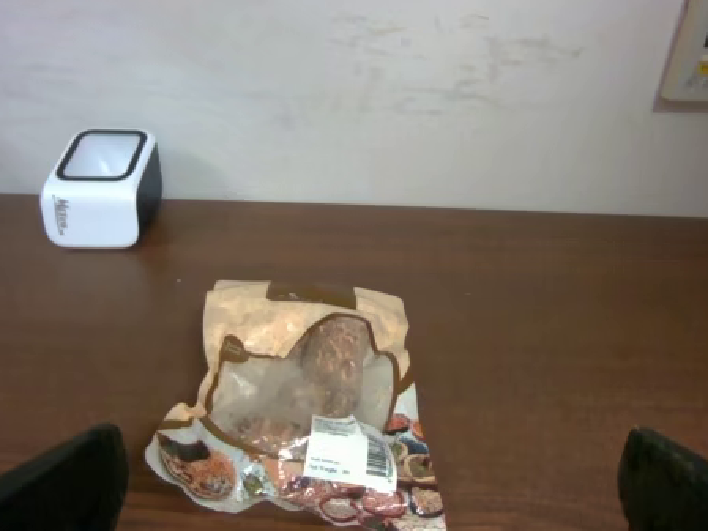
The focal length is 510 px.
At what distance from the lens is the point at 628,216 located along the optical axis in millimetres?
623

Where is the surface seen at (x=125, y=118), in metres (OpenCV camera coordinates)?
(-0.264, -0.169, 0.597)

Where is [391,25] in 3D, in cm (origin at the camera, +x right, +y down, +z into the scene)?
(4.0, -25.4, 53.9)

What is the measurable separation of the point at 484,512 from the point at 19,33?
0.638 metres

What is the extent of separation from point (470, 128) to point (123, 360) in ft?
1.433

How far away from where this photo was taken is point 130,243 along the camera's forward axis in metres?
0.517

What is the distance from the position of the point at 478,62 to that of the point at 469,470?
0.437m

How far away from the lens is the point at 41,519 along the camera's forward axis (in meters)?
0.073

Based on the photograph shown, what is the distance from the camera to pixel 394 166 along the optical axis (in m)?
0.617

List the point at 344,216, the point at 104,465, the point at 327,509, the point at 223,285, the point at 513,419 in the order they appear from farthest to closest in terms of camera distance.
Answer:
the point at 344,216, the point at 223,285, the point at 513,419, the point at 327,509, the point at 104,465

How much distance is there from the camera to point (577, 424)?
1.060 ft

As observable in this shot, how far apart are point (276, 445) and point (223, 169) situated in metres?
0.429

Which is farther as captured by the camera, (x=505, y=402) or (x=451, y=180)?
(x=451, y=180)

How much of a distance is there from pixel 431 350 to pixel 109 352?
0.780ft

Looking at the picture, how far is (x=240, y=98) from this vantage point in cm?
58.2

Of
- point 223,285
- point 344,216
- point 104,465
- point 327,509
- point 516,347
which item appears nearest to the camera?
point 104,465

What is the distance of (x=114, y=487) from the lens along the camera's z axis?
9.2 centimetres

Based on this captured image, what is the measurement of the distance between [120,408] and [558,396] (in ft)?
0.951

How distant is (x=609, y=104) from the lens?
1.884ft

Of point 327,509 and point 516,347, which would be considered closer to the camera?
point 327,509

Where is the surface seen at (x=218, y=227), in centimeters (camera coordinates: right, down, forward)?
(-14.9, -4.2, 56.9)

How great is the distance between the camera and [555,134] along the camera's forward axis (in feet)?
1.943

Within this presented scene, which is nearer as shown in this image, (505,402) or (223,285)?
(505,402)
